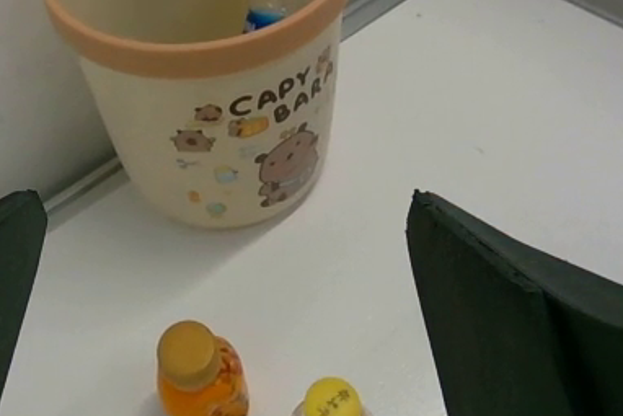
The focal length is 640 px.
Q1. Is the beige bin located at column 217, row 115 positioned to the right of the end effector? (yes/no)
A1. no

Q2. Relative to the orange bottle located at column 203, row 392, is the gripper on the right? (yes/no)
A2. yes

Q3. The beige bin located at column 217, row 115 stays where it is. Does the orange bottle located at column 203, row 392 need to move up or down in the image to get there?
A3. up

